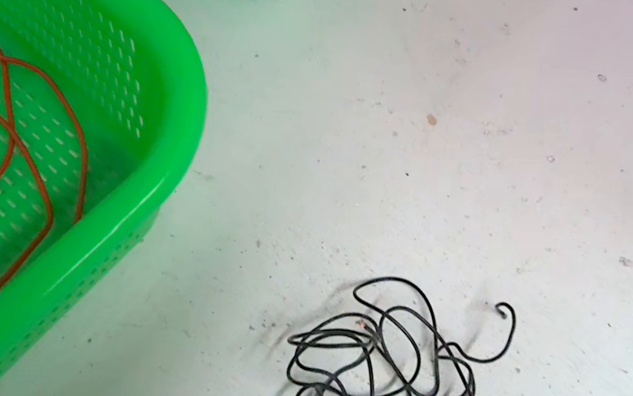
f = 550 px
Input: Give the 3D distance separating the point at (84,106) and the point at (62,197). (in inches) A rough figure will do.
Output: Roughly 2 inches
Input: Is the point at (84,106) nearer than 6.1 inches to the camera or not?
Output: No
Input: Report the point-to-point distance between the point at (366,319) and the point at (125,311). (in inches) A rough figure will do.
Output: Roughly 5 inches
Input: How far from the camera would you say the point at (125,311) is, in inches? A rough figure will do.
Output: Roughly 11 inches
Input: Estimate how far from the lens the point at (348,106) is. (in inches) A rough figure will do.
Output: Roughly 14 inches
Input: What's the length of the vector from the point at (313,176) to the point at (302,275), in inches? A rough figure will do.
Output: Roughly 2 inches
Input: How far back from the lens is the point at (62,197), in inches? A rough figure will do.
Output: Roughly 12 inches
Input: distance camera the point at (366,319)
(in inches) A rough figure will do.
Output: Roughly 11 inches
